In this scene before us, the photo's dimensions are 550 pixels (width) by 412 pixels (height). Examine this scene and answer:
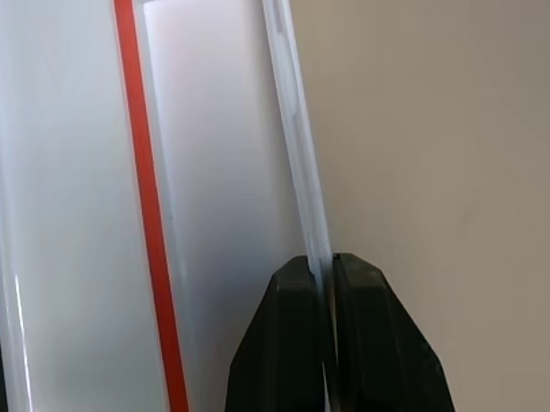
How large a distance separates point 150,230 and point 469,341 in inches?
3.18

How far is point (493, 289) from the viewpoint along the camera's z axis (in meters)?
0.126

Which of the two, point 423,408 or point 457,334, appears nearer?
point 423,408

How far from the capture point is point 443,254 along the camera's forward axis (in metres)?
0.129

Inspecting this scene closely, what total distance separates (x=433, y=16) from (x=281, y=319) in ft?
0.317

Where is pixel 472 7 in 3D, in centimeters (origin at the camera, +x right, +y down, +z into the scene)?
(5.1, -5.1, 14.2)

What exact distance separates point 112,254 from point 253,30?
66mm

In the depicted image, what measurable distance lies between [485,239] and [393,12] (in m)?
0.064

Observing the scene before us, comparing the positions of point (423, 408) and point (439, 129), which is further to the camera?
point (439, 129)

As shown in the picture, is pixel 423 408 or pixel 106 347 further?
pixel 106 347

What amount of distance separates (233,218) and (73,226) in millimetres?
39

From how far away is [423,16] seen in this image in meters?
0.144

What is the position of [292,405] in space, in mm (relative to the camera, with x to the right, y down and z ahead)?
(2, 28, 72)

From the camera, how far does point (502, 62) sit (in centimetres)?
13.8

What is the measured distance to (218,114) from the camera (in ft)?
0.442

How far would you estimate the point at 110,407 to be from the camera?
0.120 m

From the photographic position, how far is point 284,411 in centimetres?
7.1

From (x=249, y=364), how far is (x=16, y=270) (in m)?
0.077

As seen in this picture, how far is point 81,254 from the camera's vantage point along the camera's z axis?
0.129m

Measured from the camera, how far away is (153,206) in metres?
0.130

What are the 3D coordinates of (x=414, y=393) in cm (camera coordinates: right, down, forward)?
(2.0, 2.7, 7.4)
